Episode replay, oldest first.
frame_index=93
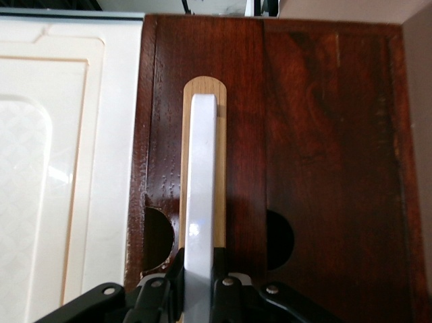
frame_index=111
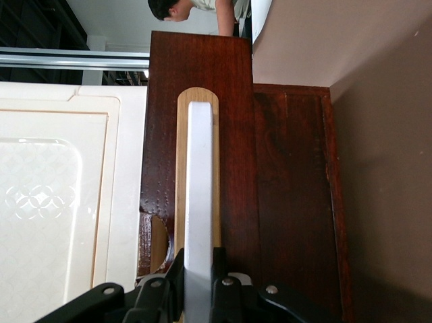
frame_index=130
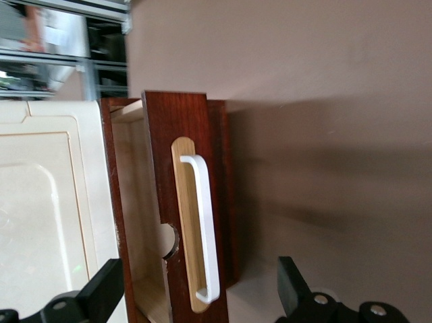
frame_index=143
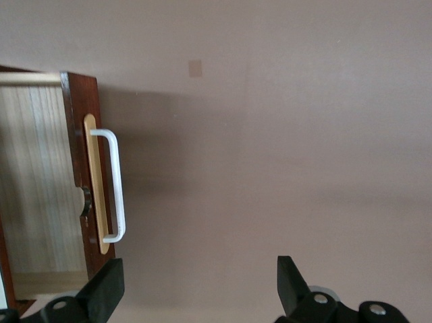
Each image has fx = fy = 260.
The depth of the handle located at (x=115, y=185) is 37 centimeters.
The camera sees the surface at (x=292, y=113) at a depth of 49 centimeters.
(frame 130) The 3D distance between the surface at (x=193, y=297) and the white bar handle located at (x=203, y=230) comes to 9 centimeters.
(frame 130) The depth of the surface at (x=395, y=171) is 25 centimeters.
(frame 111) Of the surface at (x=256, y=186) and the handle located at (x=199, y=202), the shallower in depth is the handle located at (x=199, y=202).
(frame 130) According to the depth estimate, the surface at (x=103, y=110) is 34 centimeters from the camera.
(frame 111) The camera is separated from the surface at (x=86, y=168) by 27 centimeters.
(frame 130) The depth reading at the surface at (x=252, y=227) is 43 centimeters.
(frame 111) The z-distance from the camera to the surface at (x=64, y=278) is 25 centimeters.
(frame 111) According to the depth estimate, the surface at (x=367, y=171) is 22 centimeters from the camera.
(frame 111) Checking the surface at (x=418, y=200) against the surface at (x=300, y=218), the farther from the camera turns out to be the surface at (x=300, y=218).
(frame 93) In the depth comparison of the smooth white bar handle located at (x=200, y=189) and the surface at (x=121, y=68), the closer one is the smooth white bar handle located at (x=200, y=189).
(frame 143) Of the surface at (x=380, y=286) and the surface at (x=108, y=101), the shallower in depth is the surface at (x=108, y=101).
